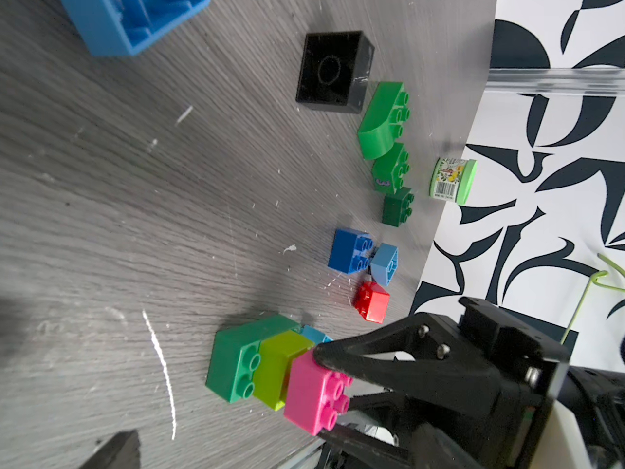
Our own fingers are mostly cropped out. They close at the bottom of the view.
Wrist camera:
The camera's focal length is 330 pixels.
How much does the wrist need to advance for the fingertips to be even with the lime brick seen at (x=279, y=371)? 6.7 cm
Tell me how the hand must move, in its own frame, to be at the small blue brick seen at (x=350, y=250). 6.4 cm to the right, 2.0 cm down, 17.8 cm forward
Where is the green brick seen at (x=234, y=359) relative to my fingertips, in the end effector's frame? 1.9 cm to the left, 2.8 cm down, 6.8 cm forward
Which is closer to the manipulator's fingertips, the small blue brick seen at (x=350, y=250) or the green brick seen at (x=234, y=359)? The green brick
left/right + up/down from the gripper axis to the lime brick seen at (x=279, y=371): 0.4 cm to the right, 3.5 cm down
